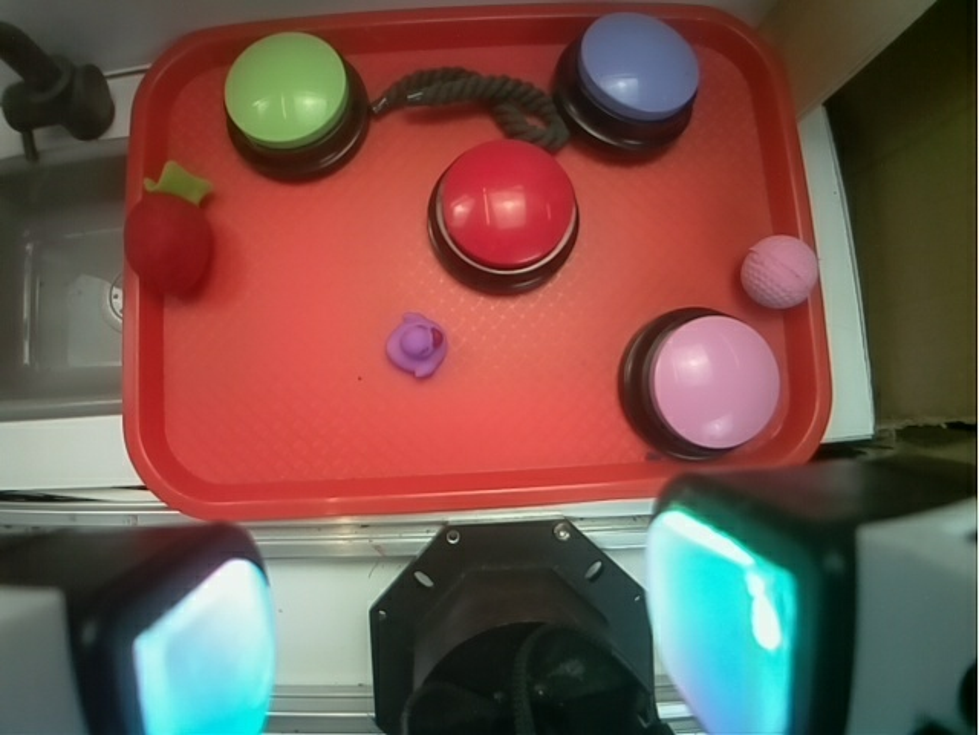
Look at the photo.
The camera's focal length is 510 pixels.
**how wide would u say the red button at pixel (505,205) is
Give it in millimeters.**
Around 72 millimeters across.

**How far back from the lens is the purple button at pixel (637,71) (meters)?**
Estimated at 0.264 meters.

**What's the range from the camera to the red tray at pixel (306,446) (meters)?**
Around 0.284 meters.

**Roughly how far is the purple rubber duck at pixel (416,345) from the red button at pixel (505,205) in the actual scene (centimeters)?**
Around 8.6 centimeters, point to point.

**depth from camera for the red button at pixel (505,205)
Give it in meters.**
Roughly 0.260 meters from the viewpoint.

